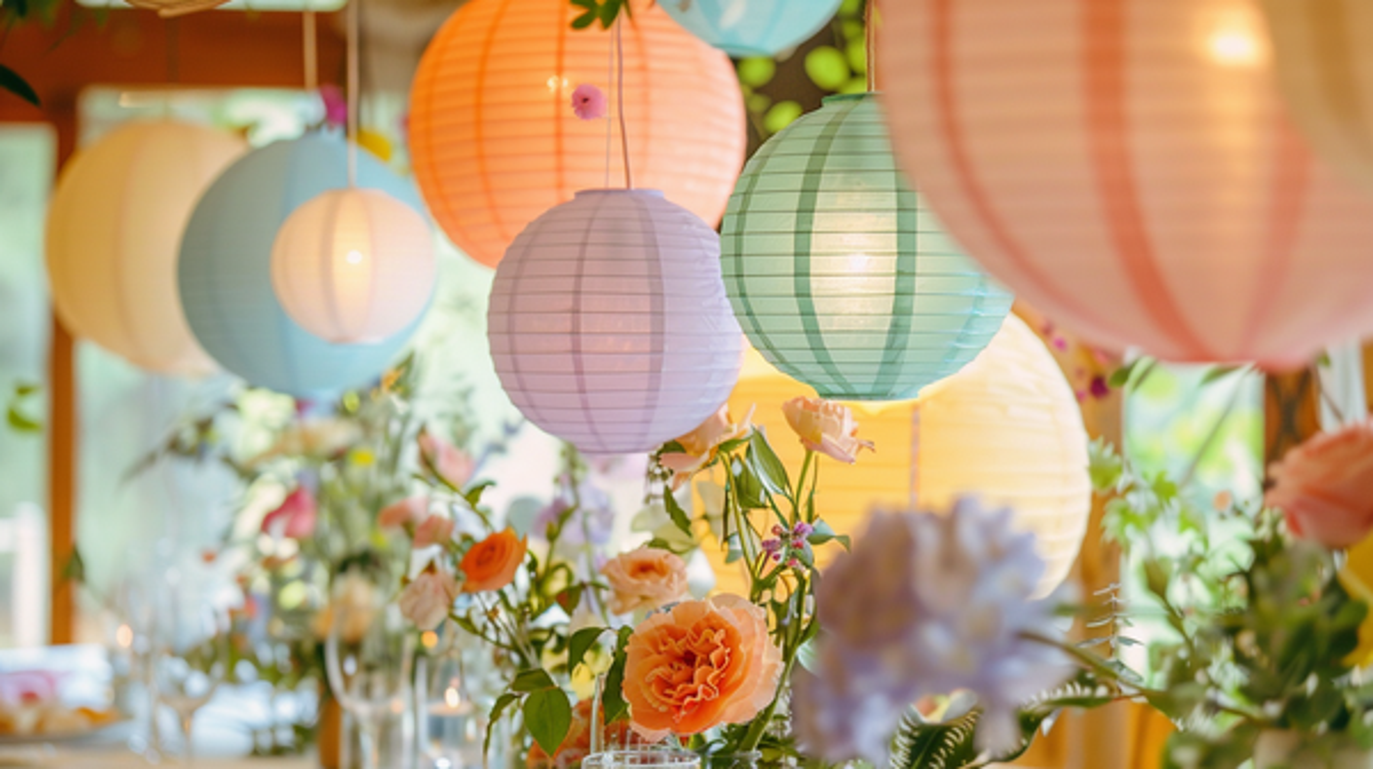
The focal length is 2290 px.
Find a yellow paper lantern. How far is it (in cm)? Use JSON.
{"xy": [950, 449], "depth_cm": 226.7}
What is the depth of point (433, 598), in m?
2.28
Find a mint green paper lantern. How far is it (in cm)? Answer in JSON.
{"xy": [850, 264], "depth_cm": 193.2}
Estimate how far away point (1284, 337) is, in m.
1.47
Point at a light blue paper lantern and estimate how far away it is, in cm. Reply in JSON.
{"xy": [248, 268], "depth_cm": 271.4}
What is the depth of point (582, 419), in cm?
207.5
